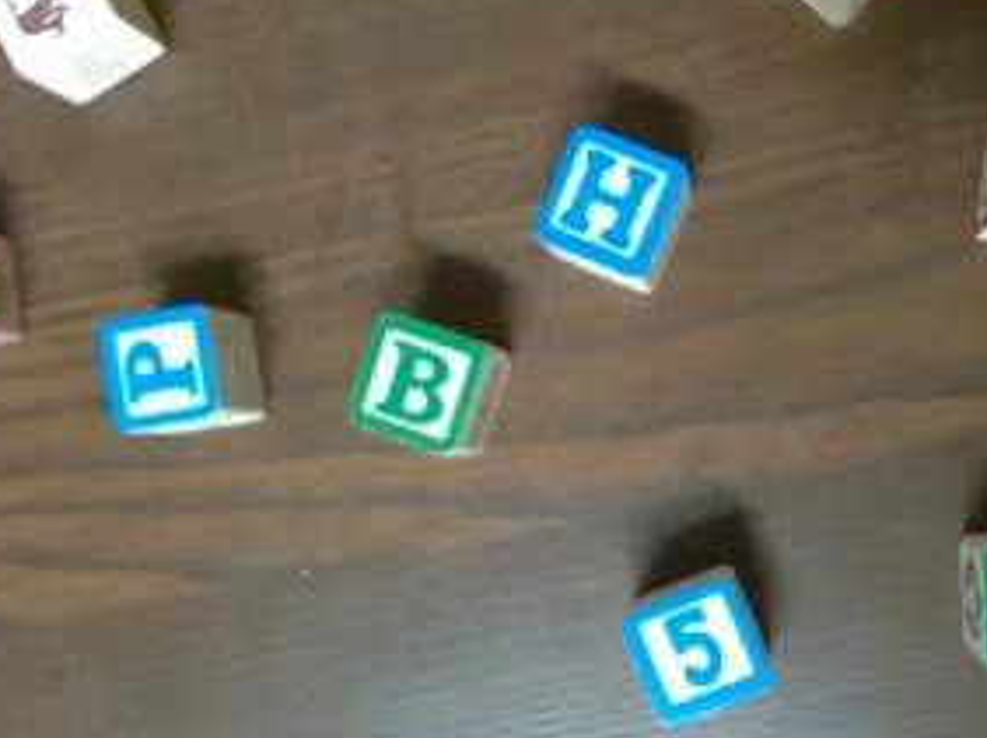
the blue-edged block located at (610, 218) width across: 33 mm
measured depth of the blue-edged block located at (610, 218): 280 mm
